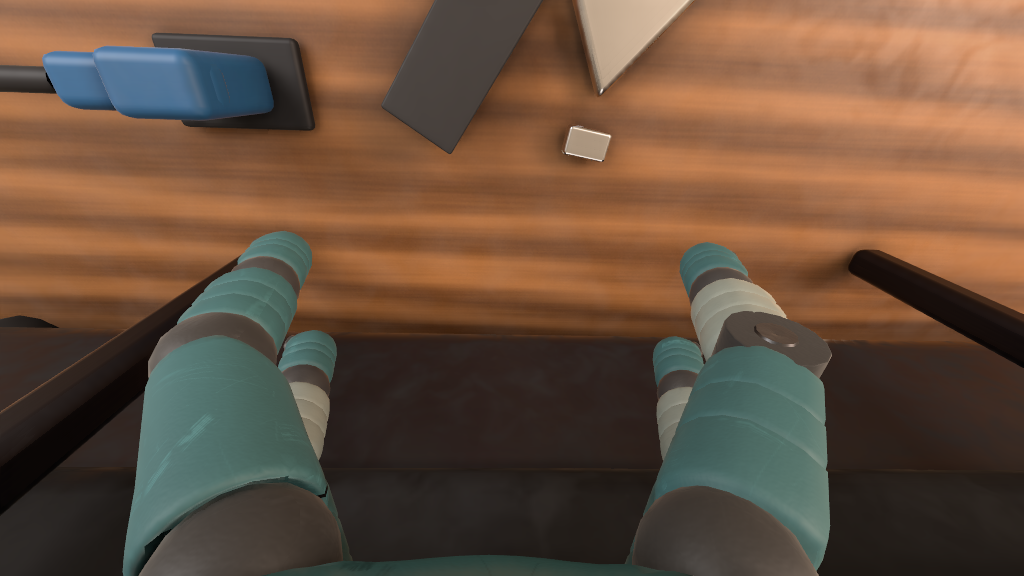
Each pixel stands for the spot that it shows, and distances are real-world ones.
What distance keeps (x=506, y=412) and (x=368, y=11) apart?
297 millimetres

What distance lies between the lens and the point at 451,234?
33.8 cm

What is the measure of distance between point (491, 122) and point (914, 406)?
1.290ft

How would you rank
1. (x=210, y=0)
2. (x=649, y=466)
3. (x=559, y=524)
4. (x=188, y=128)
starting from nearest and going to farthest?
(x=559, y=524) → (x=649, y=466) → (x=210, y=0) → (x=188, y=128)

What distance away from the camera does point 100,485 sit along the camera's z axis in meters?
0.18

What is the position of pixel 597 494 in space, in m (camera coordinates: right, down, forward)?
(0.042, 0.102, 0.185)

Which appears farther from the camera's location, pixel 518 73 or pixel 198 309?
pixel 518 73

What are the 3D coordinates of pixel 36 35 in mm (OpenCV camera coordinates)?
(-333, -177, 261)

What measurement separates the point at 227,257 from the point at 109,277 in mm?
119

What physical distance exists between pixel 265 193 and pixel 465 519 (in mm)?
302

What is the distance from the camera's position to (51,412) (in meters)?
0.15

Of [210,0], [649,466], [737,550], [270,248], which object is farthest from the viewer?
[210,0]

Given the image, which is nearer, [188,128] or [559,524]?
[559,524]

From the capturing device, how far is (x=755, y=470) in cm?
4.5

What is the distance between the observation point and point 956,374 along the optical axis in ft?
1.05

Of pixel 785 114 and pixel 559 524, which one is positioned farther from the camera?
pixel 785 114

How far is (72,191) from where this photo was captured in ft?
1.03

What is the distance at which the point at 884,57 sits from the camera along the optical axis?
0.28m

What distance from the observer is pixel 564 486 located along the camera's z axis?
0.622 feet

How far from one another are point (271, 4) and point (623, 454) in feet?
1.26

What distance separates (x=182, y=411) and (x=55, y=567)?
197mm

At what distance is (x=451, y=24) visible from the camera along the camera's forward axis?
0.787 ft

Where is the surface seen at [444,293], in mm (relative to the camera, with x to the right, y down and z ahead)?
(-66, 5, 367)
